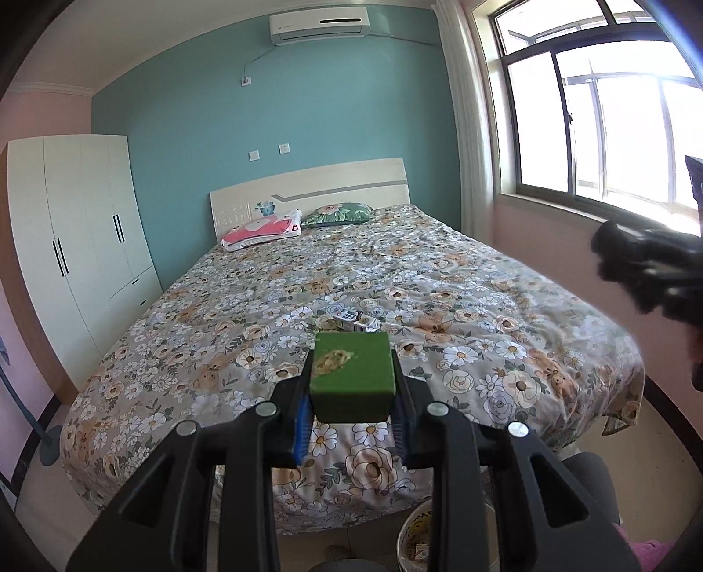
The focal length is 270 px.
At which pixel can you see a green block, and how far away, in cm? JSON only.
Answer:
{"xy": [352, 381], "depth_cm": 9.1}

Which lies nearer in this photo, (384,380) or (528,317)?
(384,380)

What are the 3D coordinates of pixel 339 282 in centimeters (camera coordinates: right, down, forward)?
(-5.8, -3.9, 106.9)

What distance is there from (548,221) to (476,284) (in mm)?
1109

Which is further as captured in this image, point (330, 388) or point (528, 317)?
point (528, 317)

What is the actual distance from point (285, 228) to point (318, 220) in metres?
0.267

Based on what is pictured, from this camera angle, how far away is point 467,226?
7.593 feet

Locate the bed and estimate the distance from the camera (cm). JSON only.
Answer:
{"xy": [440, 282], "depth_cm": 95.3}

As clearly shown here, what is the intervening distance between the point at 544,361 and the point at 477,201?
1899 millimetres

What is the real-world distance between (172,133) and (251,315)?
2.334 m

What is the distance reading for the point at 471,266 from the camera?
3.422ft

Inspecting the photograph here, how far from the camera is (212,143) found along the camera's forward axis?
6.411 ft

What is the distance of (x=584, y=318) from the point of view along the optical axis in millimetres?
582

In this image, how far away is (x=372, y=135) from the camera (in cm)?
213.5

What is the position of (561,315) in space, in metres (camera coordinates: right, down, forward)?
(0.621, 0.068, 0.631)

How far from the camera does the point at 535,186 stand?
1620mm

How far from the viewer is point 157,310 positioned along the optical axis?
3.532 feet

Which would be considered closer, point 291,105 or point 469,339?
point 469,339

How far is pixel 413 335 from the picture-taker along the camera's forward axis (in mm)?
687

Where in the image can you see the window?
[606,101]
